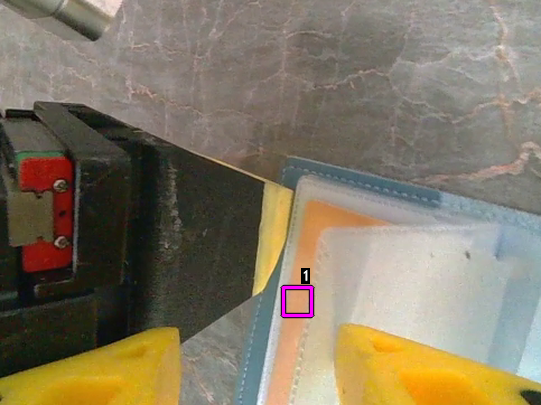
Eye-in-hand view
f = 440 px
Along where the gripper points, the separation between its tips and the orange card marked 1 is six centimetres.
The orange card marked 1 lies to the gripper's right.
